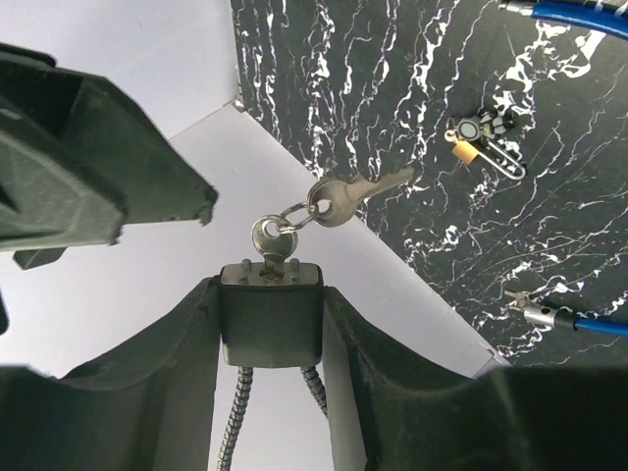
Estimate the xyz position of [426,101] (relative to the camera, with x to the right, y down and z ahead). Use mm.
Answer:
(135, -162, 528)

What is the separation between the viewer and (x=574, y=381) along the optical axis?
35 mm

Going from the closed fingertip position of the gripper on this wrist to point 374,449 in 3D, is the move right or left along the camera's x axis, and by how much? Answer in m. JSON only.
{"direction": "right", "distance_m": 0.024}

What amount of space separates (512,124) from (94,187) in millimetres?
449

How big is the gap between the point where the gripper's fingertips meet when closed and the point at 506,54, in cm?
37.8

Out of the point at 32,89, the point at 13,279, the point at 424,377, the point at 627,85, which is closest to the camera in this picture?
the point at 424,377

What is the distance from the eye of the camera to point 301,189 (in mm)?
921

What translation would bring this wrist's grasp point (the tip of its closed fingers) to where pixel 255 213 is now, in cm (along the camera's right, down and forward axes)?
(-10.9, -6.5, 74.1)

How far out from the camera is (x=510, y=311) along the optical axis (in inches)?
26.00

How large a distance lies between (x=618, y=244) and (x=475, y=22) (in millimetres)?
263

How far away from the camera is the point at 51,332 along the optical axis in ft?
2.49

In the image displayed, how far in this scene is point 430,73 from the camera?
19.49 inches

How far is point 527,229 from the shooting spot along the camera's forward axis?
531mm

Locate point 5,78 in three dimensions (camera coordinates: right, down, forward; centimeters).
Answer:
(-10.8, -5.5, 13.9)

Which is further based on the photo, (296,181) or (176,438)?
(296,181)

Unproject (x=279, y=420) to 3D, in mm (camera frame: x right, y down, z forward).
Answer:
(-60, 315, 715)

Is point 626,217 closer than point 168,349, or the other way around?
point 168,349

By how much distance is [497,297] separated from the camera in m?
0.67

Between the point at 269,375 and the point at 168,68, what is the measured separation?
0.61 m

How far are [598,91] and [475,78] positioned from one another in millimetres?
115

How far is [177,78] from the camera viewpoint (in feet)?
2.77

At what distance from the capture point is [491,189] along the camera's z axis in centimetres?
53.8

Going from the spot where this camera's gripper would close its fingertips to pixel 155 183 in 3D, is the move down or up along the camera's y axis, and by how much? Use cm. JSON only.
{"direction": "up", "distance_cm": 3.9}

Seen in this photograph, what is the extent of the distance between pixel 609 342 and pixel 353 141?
0.44 meters

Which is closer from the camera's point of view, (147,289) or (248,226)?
(147,289)

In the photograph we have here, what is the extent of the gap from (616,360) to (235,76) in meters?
0.87

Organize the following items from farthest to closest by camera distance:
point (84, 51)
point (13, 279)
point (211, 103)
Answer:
1. point (211, 103)
2. point (13, 279)
3. point (84, 51)
